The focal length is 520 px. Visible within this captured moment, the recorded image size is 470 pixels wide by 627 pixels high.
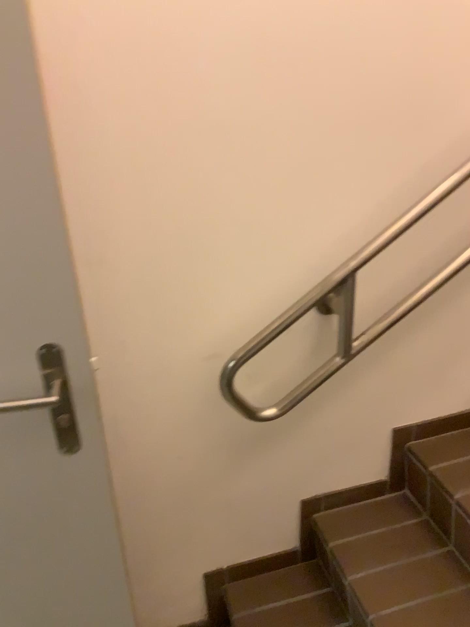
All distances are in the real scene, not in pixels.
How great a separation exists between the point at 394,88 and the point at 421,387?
77cm

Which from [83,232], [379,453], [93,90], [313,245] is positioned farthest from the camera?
[379,453]

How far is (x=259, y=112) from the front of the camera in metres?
1.01

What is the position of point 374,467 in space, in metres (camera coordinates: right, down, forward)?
(0.40, 0.46, 1.49)

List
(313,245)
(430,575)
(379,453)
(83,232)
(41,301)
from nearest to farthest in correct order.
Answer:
(41,301)
(83,232)
(313,245)
(430,575)
(379,453)

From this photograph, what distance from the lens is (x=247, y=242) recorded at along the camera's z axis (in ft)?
3.64

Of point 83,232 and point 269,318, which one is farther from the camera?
point 269,318

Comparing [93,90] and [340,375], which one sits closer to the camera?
[93,90]

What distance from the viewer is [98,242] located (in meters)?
1.01

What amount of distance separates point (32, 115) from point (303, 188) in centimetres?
56

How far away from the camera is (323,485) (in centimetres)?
145

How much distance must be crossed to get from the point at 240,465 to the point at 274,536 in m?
0.29

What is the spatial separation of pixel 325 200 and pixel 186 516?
2.83 ft

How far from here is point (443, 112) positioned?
1.12 metres

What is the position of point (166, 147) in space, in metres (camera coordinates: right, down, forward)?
(-0.13, -0.30, 0.98)

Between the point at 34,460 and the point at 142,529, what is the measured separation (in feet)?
1.52

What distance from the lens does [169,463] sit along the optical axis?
1.27 metres

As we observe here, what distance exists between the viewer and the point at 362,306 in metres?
1.24

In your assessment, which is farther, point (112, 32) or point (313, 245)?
point (313, 245)

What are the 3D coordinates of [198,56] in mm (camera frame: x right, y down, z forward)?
(-64, -447, 937)

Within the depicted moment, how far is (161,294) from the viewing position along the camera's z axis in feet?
3.60

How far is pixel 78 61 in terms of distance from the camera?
889 mm

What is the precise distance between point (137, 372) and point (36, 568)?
0.44 m
